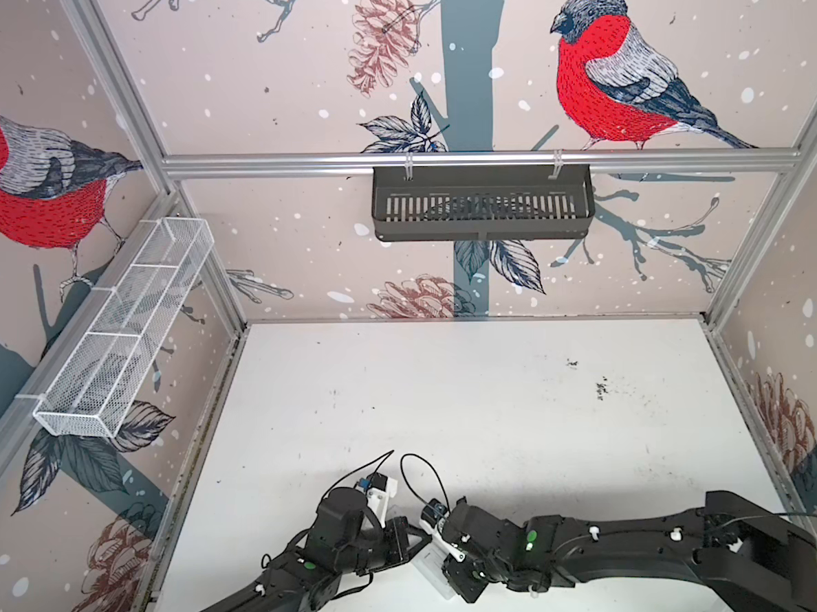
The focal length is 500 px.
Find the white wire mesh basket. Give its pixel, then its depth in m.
(93, 386), 0.729 m
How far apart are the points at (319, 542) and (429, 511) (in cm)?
16.5
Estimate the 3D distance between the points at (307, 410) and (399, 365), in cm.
22.9
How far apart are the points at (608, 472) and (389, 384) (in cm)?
50.0
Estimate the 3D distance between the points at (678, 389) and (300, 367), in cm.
85.9
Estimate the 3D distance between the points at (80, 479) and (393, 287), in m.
0.732
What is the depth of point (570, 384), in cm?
112.4
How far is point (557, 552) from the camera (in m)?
0.579
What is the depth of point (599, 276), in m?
1.205
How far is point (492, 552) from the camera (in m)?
0.638
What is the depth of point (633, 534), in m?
0.528
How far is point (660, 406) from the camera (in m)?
1.078
